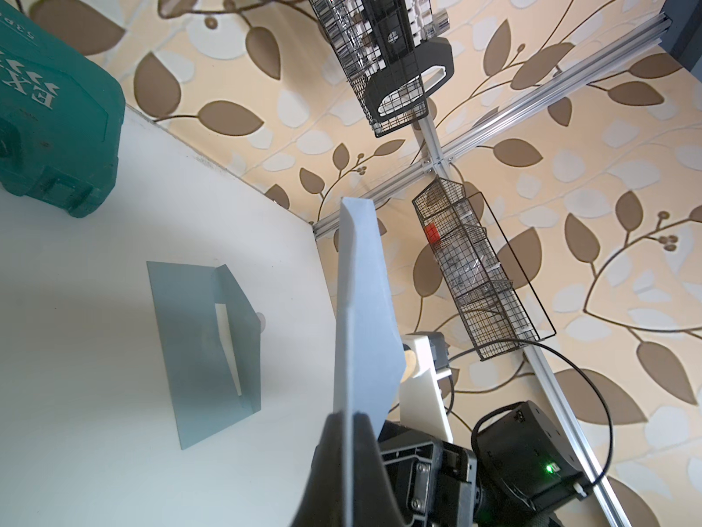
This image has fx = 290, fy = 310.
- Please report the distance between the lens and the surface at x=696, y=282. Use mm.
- I'd estimate 543 mm.
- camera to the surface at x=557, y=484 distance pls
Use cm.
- Maybe 23.3 cm.
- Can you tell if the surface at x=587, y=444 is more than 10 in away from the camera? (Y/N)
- Y
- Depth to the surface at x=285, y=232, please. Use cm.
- The depth is 73.1 cm.
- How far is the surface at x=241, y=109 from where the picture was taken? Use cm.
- 54.4 cm, roughly.
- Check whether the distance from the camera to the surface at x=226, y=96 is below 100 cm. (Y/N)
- Y
